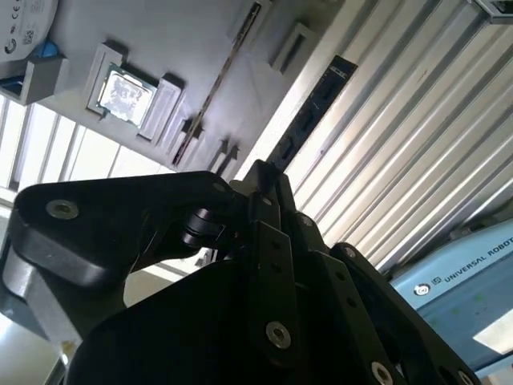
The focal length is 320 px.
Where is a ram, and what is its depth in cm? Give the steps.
Location: (314, 108)
Edge pixels: (276, 166), (347, 60)
Span in pixels = √((347 − 276)² + (166 − 60)²) = 128 px
True span ≈ 5.5 cm
Distance = focal length × true span / span in pixels = 320 × 5.5 / 128 = 13.8 cm
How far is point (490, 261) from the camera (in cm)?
31.9
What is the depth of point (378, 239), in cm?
34.3
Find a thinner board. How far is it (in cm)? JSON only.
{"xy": [216, 87], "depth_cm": 25.1}
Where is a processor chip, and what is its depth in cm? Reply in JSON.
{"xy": [124, 91], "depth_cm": 24.2}
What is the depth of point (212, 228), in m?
0.109
